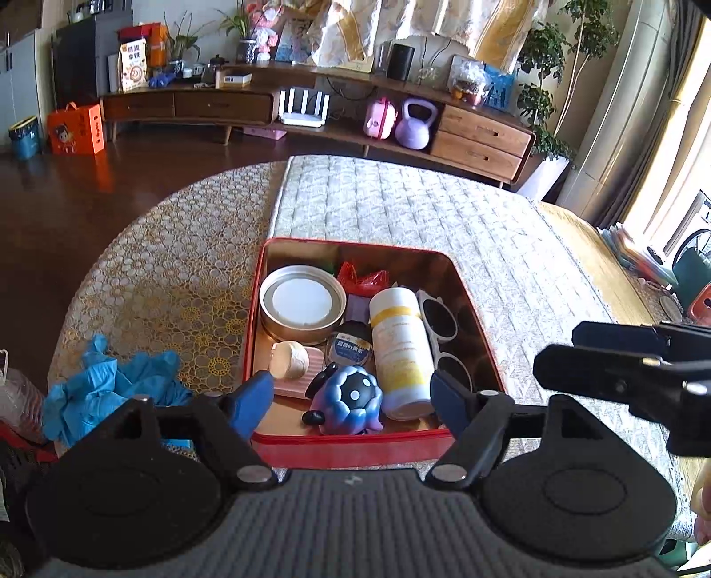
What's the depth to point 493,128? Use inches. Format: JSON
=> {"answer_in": 55.6}
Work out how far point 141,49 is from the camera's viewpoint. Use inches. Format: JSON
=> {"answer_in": 49.3}
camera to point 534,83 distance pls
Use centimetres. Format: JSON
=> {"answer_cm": 136.6}
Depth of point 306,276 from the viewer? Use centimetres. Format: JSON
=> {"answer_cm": 30.3}
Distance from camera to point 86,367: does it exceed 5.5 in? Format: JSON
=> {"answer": true}
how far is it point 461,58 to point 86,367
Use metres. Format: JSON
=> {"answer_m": 1.964}
